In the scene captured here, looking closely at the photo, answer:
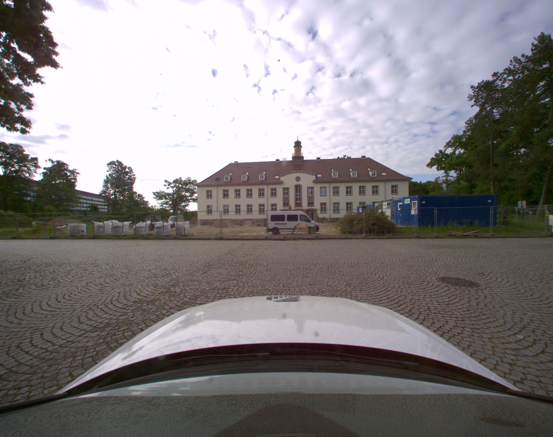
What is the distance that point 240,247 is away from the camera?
10548 mm

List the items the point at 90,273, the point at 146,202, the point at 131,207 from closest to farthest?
1. the point at 90,273
2. the point at 131,207
3. the point at 146,202

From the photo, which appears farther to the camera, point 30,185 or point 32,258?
point 30,185

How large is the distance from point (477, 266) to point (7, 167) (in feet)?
374

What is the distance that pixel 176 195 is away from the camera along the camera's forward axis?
76362mm

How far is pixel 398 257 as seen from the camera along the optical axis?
7.37 meters

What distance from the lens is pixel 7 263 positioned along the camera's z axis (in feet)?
25.5

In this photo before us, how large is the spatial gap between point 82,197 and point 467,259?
96.7 metres

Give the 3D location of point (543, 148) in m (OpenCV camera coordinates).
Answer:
(31.18, -7.99, 24.51)

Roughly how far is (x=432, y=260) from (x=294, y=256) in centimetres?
457

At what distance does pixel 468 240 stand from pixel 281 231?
13977mm

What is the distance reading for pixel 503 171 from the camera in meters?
28.2

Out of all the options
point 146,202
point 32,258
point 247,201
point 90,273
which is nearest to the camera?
point 90,273

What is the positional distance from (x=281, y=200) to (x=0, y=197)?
86.5 meters

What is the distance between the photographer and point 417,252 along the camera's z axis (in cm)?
837

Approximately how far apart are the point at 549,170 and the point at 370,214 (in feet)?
93.7

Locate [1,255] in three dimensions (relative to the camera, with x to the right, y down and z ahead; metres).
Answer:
(-13.00, 1.75, 9.65)

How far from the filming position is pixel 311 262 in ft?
23.0

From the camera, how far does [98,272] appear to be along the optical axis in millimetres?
6171

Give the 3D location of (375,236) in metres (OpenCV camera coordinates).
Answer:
(6.73, 1.33, 14.59)

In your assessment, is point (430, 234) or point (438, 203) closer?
point (430, 234)

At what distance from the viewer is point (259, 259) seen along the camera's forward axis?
744cm

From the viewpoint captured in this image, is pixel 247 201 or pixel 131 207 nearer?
pixel 247 201
